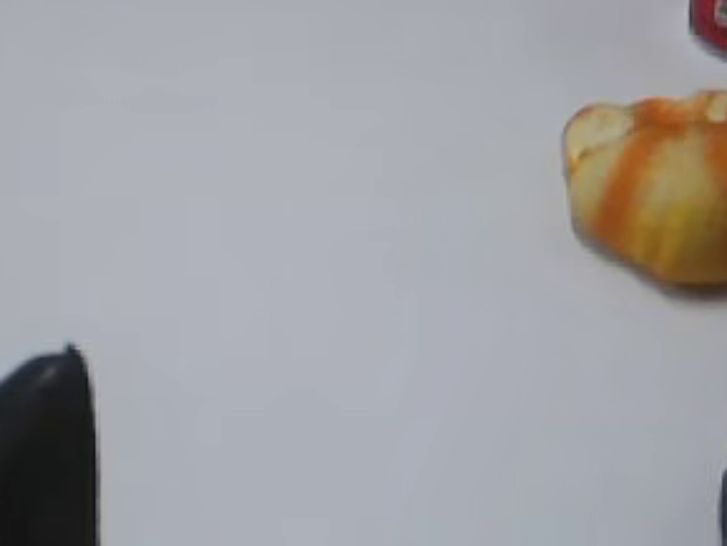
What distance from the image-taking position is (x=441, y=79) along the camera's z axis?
21.96 inches

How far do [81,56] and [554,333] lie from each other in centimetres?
27.3

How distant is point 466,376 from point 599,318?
0.06 meters

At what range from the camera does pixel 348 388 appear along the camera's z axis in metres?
0.45

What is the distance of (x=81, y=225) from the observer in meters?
0.51

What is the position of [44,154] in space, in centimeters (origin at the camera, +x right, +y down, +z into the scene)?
(-13.9, -5.2, 53.9)

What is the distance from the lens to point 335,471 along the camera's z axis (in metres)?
0.42

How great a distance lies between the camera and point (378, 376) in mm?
448

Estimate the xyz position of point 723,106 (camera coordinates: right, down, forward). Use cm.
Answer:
(14.6, -6.7, 49.7)

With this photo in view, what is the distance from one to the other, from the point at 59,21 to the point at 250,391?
0.26 m

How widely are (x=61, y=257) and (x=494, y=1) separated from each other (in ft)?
0.80

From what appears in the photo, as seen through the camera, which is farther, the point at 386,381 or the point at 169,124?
the point at 169,124

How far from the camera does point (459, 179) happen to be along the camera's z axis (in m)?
0.51

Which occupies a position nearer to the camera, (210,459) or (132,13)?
(210,459)

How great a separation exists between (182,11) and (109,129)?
0.09m

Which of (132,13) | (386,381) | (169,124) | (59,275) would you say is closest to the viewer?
(386,381)

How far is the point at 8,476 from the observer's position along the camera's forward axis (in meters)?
0.10

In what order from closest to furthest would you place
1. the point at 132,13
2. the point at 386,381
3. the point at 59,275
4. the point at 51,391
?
the point at 51,391
the point at 386,381
the point at 59,275
the point at 132,13

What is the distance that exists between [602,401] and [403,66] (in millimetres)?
200

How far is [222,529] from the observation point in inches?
16.20

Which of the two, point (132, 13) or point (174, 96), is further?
point (132, 13)

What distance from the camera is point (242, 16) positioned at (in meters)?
0.60

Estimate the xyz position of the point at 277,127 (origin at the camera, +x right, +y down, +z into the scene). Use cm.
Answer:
(-3.8, -6.4, 54.2)
